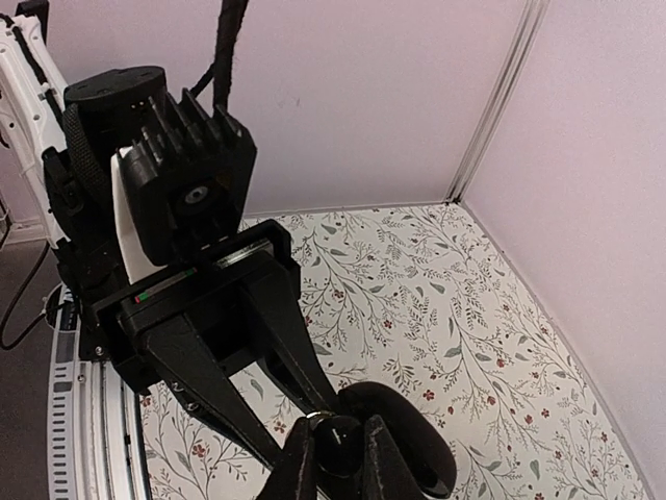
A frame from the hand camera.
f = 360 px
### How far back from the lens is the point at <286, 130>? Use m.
0.609

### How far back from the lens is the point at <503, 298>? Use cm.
62.0

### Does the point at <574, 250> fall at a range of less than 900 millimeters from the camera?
yes

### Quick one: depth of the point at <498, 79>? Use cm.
65.0

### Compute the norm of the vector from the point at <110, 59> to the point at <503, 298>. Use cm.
78.6

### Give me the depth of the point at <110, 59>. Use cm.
40.7

